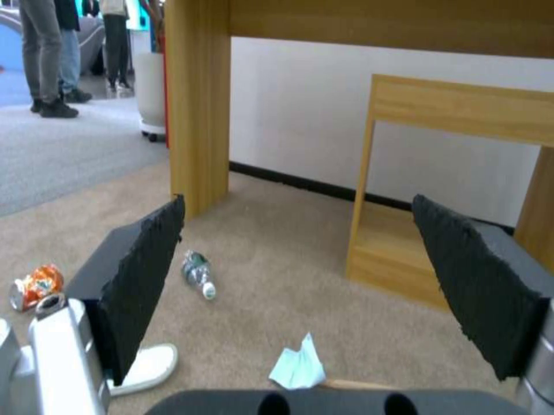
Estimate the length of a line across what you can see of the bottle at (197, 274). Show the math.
Physical span ≈ 7.6 cm
Edges: (184, 278), (210, 272)
Span in pixels = √((210 - 184)² + (278 - 272)²) = 27 px
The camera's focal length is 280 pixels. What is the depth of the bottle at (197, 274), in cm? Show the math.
Depth = focal length · physical span / span in pixels = 280 · 7.6 / 27 = 78.8 cm
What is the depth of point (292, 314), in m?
0.74
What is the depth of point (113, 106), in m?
3.21
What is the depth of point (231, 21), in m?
1.19
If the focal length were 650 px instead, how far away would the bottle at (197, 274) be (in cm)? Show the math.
Depth = focal length · physical span / span in pixels = 650 · 7.6 / 27 = 183.0 cm
